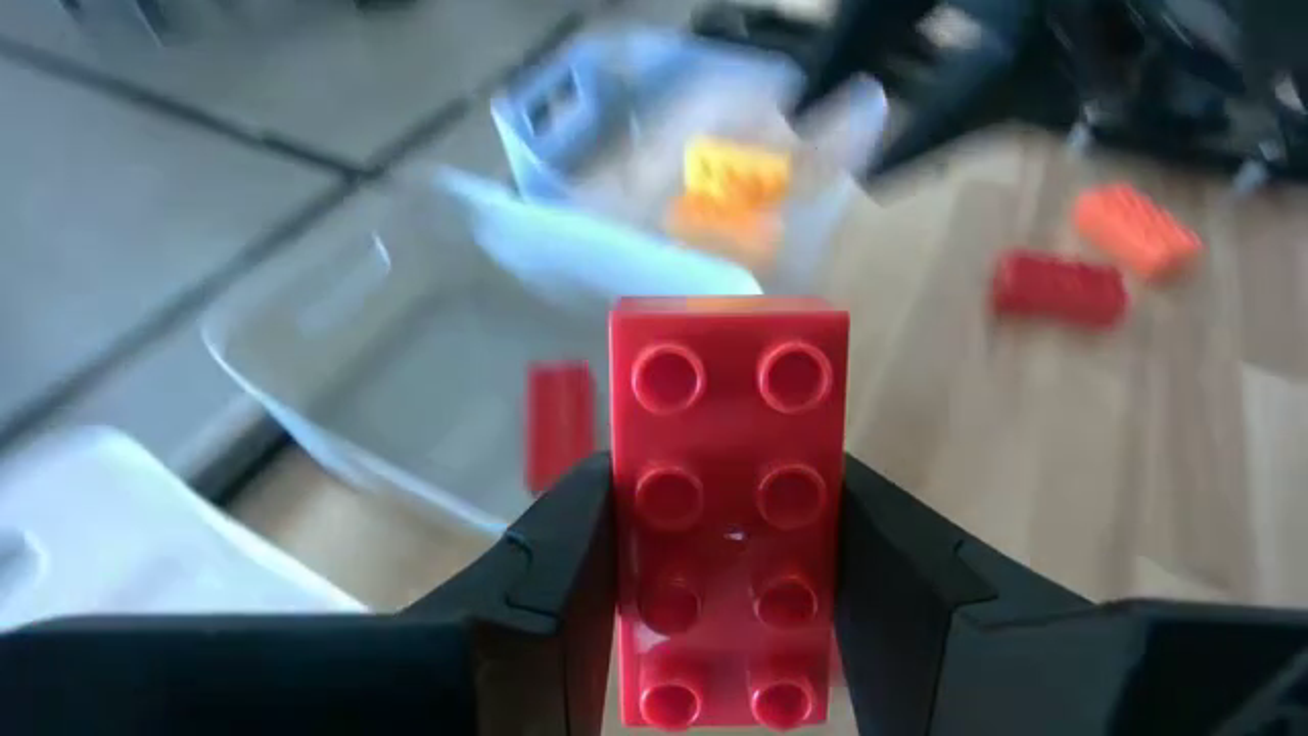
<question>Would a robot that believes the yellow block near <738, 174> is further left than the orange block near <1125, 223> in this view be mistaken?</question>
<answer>no</answer>
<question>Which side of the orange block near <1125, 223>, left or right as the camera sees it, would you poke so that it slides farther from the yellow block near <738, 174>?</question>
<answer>left</answer>
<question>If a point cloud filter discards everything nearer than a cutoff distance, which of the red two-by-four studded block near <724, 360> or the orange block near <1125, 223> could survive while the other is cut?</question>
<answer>the orange block</answer>
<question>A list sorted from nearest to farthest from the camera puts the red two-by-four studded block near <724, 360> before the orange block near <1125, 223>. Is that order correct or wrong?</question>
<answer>correct</answer>
